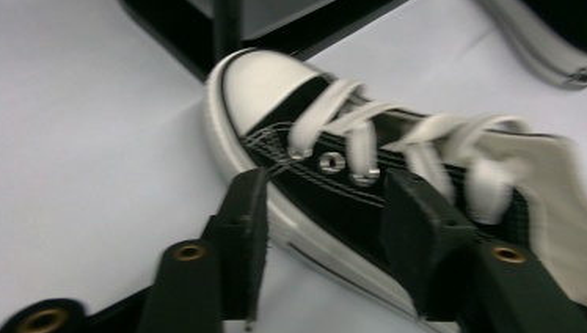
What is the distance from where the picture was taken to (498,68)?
28.9cm

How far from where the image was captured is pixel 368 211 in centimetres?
14.7

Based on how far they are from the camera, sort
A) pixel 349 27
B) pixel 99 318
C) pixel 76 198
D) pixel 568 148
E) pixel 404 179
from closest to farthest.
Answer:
1. pixel 99 318
2. pixel 404 179
3. pixel 568 148
4. pixel 76 198
5. pixel 349 27

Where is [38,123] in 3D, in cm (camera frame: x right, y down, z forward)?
(-14.8, -2.5, 19.8)

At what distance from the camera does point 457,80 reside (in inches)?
10.72

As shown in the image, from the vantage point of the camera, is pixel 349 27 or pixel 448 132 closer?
pixel 448 132

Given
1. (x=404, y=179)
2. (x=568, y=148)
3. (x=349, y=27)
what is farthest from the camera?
(x=349, y=27)

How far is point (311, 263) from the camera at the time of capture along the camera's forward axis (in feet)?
0.580

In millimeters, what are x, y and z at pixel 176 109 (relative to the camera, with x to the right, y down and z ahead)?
(-74, -36, 218)

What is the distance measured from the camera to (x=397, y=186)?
92mm

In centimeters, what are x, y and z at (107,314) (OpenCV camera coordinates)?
(-3.4, 2.7, 6.2)

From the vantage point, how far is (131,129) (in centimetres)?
20.5

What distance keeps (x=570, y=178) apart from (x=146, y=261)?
189mm

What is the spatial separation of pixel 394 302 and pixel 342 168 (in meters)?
0.066

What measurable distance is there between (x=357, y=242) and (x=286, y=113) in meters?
0.070

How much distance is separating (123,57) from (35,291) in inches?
6.07

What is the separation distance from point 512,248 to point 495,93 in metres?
0.246

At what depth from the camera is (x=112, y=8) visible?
259mm

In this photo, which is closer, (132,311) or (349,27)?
(132,311)

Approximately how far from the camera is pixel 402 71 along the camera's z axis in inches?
10.58

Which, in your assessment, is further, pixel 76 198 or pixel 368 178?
pixel 76 198

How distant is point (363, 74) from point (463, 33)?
124mm

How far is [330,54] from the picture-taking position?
0.267 metres
